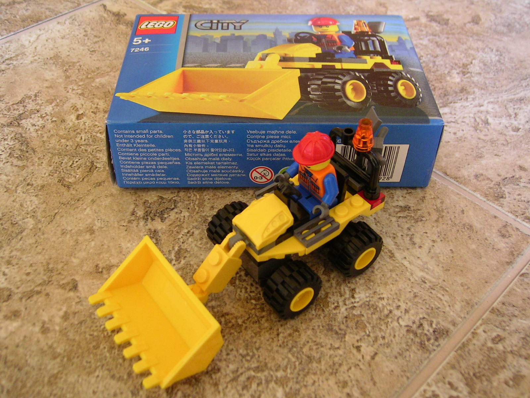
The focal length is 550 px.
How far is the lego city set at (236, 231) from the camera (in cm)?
19.8
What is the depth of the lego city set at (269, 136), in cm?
27.2
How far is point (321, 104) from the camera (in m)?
0.254
